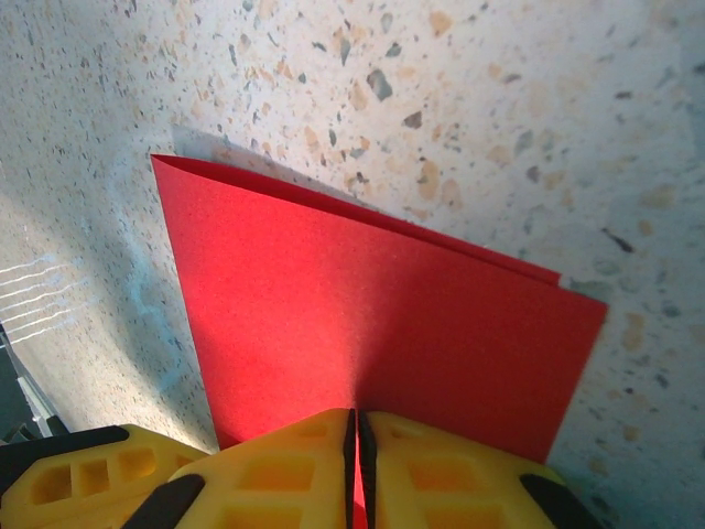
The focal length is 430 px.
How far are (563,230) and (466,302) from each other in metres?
0.017

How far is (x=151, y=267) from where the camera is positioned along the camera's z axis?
145 mm

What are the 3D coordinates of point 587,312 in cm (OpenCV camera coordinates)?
(2.9, 0.5, 5.3)

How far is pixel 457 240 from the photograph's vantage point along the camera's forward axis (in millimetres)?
63

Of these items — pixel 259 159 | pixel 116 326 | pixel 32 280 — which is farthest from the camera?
pixel 32 280

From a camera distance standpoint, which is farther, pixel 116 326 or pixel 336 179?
pixel 116 326

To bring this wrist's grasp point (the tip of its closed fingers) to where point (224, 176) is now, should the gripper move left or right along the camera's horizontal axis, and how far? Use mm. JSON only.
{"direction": "left", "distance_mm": 29}

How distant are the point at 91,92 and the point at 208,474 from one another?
0.402ft

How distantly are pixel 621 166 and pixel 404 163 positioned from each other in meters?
0.028

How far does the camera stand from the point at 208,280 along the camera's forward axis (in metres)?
0.109

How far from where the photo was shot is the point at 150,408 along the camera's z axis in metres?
0.208

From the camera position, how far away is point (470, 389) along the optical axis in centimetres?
6.9

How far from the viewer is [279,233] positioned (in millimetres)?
85

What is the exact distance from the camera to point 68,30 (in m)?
0.126

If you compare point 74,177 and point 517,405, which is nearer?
point 517,405

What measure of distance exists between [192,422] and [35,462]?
5.3 centimetres

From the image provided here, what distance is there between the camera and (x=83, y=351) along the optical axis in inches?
10.64

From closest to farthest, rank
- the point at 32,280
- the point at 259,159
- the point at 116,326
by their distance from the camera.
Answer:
the point at 259,159
the point at 116,326
the point at 32,280

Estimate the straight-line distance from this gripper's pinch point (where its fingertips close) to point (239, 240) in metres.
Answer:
0.049

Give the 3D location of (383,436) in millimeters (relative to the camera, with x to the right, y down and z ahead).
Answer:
(5, 29, 74)

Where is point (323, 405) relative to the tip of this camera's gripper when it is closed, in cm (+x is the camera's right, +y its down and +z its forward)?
(-0.8, -0.4, 0.5)

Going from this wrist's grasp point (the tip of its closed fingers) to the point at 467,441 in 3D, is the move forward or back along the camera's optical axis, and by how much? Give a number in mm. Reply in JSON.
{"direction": "back", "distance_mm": 20}

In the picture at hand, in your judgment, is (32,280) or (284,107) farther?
(32,280)

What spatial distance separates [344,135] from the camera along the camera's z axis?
0.230ft

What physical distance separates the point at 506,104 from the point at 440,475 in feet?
0.186

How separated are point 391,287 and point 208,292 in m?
0.059

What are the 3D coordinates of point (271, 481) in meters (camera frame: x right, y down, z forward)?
(-0.013, 0.035, 0.070)
